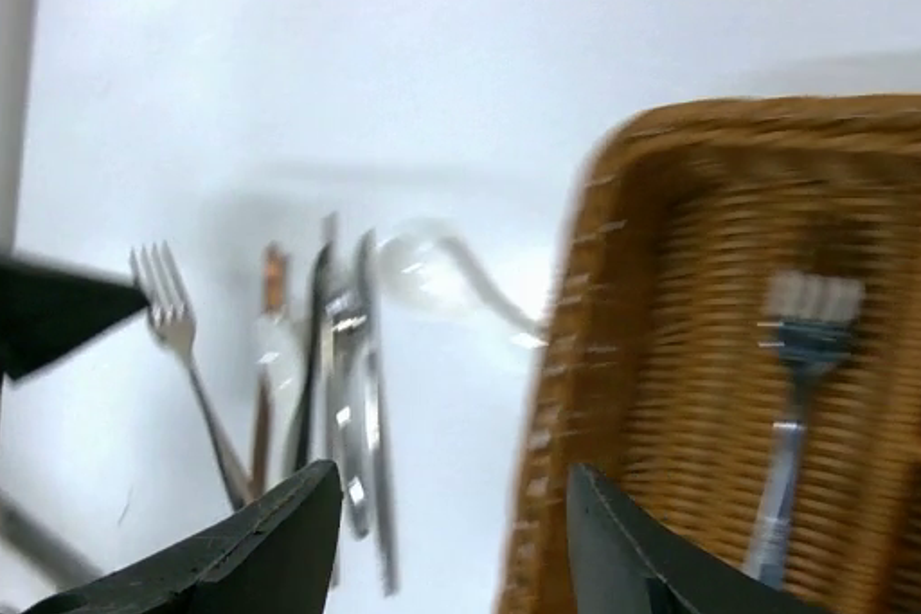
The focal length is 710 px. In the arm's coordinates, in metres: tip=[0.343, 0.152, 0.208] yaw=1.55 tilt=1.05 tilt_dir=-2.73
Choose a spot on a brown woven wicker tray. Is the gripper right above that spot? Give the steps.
Brown woven wicker tray: pixel (707, 197)
Spot straight below the gripper: (723, 442)
Offset right in the image ~ -0.003 m
Offset up in the image ~ 0.102 m
Image right, in the arm's axes = (cos(yaw), sin(yaw)) = (cos(1.55), sin(1.55)) = (0.021, 1.000)
Image up, in the arm's axes = (-sin(yaw), cos(yaw)) = (-1.000, 0.021)
Move = offset right * image right + offset up * image up = -0.003 * (0.021, 1.000) + 0.102 * (-1.000, 0.021) = (-0.102, -0.001) m
Target = tip + move = (0.343, 0.152) + (-0.102, -0.001) = (0.241, 0.151) m
Length of the move = sqrt((-0.102)**2 + (-0.001)**2) = 0.102 m
Lined up (within 0.02 m)? 0.102 >= 0.02, so no
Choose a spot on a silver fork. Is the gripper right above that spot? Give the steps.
Silver fork: pixel (812, 310)
Spot straight below the gripper: (723, 442)
Offset right in the image ~ 0.038 m
Offset up in the image ~ 0.051 m
Image right, in the arm's axes = (cos(yaw), sin(yaw)) = (cos(1.55), sin(1.55)) = (0.021, 1.000)
Image up, in the arm's axes = (-sin(yaw), cos(yaw)) = (-1.000, 0.021)
Move = offset right * image right + offset up * image up = 0.038 * (0.021, 1.000) + 0.051 * (-1.000, 0.021) = (-0.050, 0.039) m
Target = tip + move = (0.343, 0.152) + (-0.050, 0.039) = (0.293, 0.191) m
Length of the move = sqrt((-0.050)**2 + 0.039**2) = 0.063 m
Lined up (within 0.02 m)? 0.063 >= 0.02, so no
